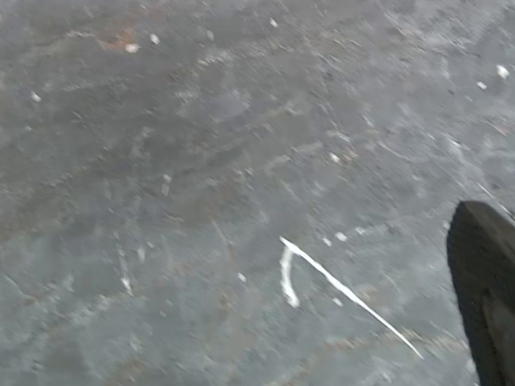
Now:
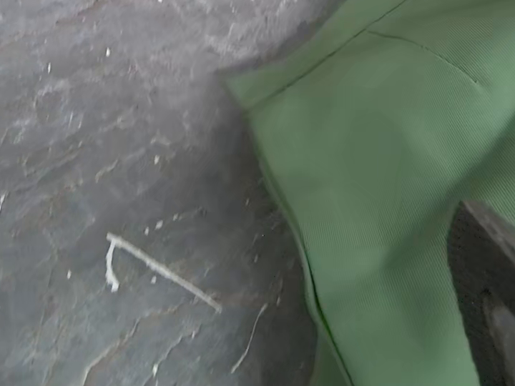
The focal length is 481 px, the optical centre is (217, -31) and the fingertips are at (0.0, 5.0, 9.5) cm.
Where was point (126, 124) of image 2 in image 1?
[299, 110]
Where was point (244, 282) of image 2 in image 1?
[448, 326]
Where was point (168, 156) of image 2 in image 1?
[348, 155]
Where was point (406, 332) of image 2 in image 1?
out of view
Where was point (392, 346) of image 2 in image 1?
out of view
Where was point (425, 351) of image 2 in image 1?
out of view
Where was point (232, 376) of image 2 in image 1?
out of view
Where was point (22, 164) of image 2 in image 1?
[187, 141]
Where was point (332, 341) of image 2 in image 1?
out of view
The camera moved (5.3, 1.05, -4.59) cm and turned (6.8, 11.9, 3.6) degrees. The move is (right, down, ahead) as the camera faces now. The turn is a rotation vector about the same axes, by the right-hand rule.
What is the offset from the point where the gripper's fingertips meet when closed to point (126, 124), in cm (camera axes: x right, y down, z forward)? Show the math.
In image 1: (299, 110)
Lens distortion: small
Without the rotation = (299, 110) rotated by (-6.8, -11.9, -3.6) degrees = (210, 169)
Parallax in x = 210 - 126 = 84 px
Pixels from centre = 210 - 217 = -7 px
Depth = (focal length * move right - pixels from centre * move ahead) / parallax = (481 * 5.3 - (-7) * (-4.59)) / 84 = (2549.3 - 32.13) / 84 = 2517.17 / 84 = 30.0 cm
Right of the camera ≈ -5.7 cm
Down from the camera ≈ 9.1 cm
Offset = (right, down, depth) - fingertips = (-5.7, 9.1, 30.0) - (0.0, 5.0, 9.5) = (-5.7, 4.1, 20.5) cm
Between the fingers? no
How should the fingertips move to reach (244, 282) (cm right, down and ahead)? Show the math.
In image 1: (448, 326)
Lens distortion: small
Without the rotation = (448, 326) rotated by (-6.8, -11.9, -3.6) degrees = (374, 375)
Parallax in x = 374 - 244 = 130 px
Pixels from centre = 374 - 217 = 157 px
Depth = (focal length * move right - pixels from centre * move ahead) / parallax = (481 * 5.3 - 157 * (-4.59)) / 130 = (2549.3 - (-720.63)) / 130 = 3269.93 / 130 = 25.2 cm
Right of the camera ≈ 1.4 cm
Down from the camera ≈ 15.4 cm
Offset = (right, down, depth) - fingertips = (1.4, 15.4, 25.2) - (0.0, 5.0, 9.5) = (1.4, 10.4, 15.7) cm
Between the fingers? no
